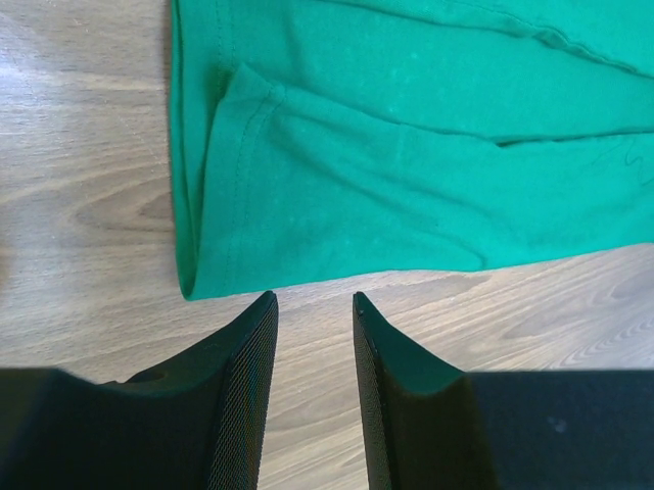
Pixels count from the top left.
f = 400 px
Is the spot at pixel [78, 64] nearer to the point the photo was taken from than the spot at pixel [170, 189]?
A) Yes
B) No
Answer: A
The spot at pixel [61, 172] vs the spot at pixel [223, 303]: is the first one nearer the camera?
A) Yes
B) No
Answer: A
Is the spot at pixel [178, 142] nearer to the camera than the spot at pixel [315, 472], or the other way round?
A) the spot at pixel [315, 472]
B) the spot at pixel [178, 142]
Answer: B
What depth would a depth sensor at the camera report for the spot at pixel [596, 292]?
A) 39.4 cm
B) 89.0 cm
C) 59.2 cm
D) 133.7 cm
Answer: A
